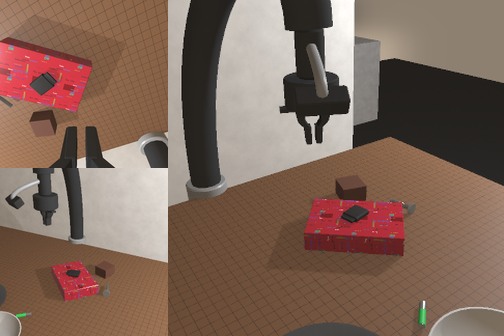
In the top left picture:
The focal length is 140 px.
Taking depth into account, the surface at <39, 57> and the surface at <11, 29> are 0.082 metres apart.
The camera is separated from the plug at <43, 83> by 0.287 metres.
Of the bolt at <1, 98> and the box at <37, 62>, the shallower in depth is the box.
